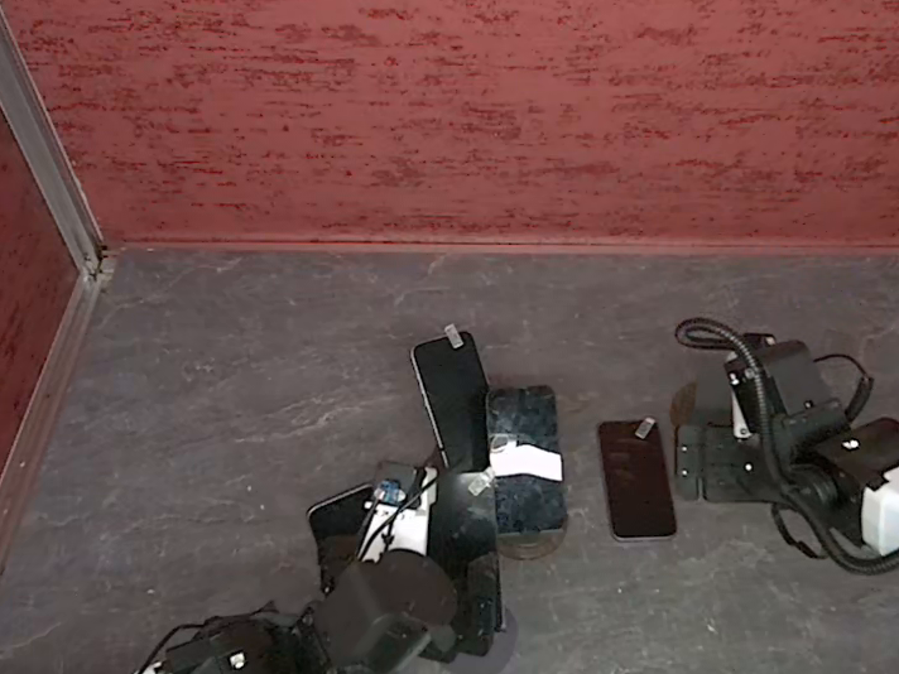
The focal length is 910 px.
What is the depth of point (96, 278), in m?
1.23
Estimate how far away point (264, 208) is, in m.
1.22
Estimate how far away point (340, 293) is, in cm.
118.4
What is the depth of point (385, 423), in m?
1.06
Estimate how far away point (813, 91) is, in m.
1.07
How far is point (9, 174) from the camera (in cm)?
108.1
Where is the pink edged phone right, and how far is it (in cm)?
(637, 462), 102.2 cm
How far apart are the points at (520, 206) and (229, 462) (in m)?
0.50
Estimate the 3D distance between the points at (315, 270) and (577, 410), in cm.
39.9
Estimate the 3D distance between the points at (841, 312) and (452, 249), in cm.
51.5
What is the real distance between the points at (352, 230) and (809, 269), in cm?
61.9
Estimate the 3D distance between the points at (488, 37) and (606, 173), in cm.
25.0
